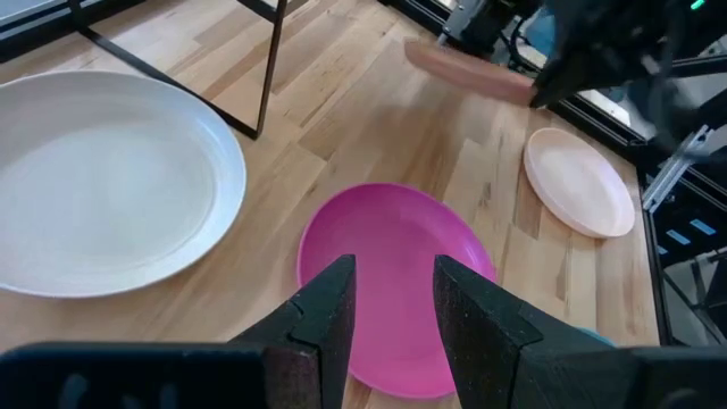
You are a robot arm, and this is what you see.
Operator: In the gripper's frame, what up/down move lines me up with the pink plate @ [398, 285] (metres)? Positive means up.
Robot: -0.131
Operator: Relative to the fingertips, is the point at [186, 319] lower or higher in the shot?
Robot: lower
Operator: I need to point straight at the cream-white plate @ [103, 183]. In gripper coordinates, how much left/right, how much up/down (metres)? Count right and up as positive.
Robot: [-0.220, -0.026]
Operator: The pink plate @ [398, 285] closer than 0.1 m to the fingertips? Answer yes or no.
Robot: no
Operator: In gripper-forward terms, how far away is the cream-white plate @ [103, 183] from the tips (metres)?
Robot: 0.183
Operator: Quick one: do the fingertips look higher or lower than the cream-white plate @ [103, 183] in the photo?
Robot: lower
